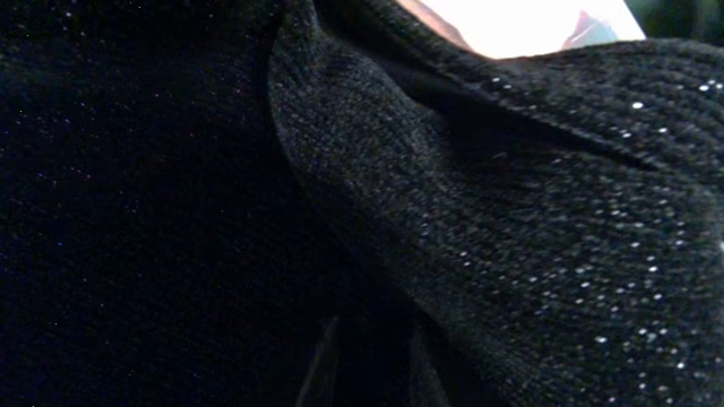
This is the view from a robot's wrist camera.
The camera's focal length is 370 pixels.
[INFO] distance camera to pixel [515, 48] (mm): 205
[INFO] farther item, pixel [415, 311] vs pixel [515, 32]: pixel [515, 32]
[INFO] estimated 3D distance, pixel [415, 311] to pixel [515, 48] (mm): 175
